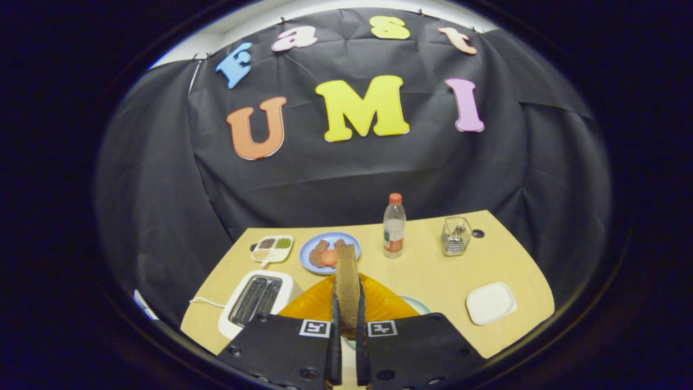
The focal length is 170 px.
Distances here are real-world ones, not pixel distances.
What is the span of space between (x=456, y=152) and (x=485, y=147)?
196mm

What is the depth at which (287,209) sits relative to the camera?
824 mm

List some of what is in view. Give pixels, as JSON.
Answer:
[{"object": "bread slice", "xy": [347, 281]}, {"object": "orange plate", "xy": [387, 304]}]

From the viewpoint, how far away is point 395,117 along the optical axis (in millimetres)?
648

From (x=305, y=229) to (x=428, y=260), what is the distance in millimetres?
518

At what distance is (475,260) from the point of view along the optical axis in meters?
0.42

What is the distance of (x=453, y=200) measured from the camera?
2.601ft

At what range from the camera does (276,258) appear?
0.54 meters

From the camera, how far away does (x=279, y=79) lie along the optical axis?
566 millimetres

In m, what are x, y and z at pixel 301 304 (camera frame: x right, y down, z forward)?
(-0.032, 0.077, 0.087)

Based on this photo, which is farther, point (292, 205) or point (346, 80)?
point (292, 205)

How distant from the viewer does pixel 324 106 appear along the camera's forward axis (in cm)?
64.1

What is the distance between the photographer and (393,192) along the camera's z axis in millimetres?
782

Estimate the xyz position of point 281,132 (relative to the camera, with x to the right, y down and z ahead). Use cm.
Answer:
(-31.5, -33.6, 68.3)

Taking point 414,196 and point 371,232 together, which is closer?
point 371,232

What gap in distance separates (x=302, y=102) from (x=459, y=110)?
709 millimetres

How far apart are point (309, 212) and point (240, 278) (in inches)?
19.16

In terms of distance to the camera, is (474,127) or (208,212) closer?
(474,127)
